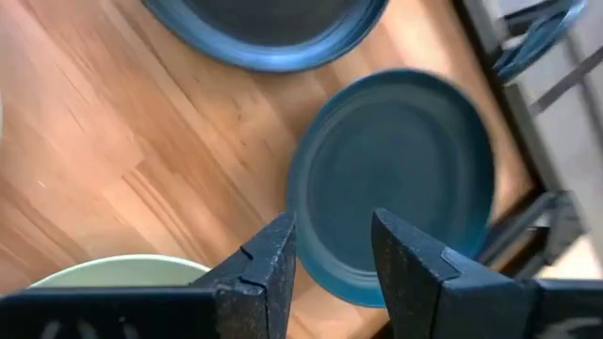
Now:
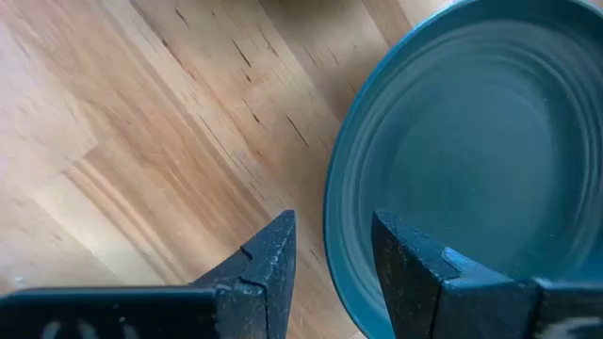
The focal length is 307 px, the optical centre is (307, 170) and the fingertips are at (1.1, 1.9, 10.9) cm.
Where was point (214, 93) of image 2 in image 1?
[217, 128]
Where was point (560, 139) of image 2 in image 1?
[445, 155]
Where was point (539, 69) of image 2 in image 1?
[423, 112]
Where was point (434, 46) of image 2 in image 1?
[356, 97]
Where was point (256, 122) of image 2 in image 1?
[244, 146]
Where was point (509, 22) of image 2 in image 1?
[403, 85]
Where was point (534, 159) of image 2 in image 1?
[429, 167]
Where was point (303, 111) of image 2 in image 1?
[274, 138]
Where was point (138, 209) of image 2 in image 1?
[169, 202]
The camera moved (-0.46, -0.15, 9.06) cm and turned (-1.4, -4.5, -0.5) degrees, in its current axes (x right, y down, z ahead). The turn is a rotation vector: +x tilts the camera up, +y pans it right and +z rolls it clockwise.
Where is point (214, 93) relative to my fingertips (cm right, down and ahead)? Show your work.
In image 1: (217, 128)
Lens distortion: small
Without the rotation = (217, 128) rotated by (1.4, 4.5, 0.5) degrees = (243, 121)
Parallax in x = 243 - 214 = 29 px
Pixels from centre = 243 - 307 = -64 px
Depth = (focal length · move right - pixels from centre · move ahead) / parallax = (307 · (-0.46) - (-64) · 9.06) / 29 = (-141.22 - (-579.84)) / 29 = 438.62 / 29 = 15.1 cm
Right of the camera = (x - centre x) · depth / focal length = (214 - 307) · 15.1 / 307 = -4.6 cm
Down from the camera = (y - centre y) · depth / focal length = (93 - 170) · 15.1 / 307 = -3.8 cm
Offset = (right, down, depth) - fingertips = (-4.6, -3.8, 15.1) - (1.1, 1.9, 10.9) = (-5.7, -5.7, 4.2) cm
Between the fingers? no
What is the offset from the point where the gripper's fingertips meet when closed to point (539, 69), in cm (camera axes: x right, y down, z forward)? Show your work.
In image 1: (423, 112)
Lens distortion: small
Without the rotation = (423, 112) rotated by (1.4, 4.5, 0.5) degrees = (453, 103)
Parallax in x = 453 - 539 = -86 px
Pixels from centre = 453 - 307 = 146 px
Depth = (focal length · move right - pixels from centre · move ahead) / parallax = (307 · (-0.46) - 146 · 9.06) / (-86) = (-141.22 - 1322.76) / (-86) = -1463.98 / (-86) = 17.0 cm
Right of the camera ≈ 13.0 cm
Down from the camera ≈ -5.7 cm
Offset = (right, down, depth) - fingertips = (13.0, -5.7, 17.0) - (1.1, 1.9, 10.9) = (11.9, -7.6, 6.1) cm
Between the fingers? no
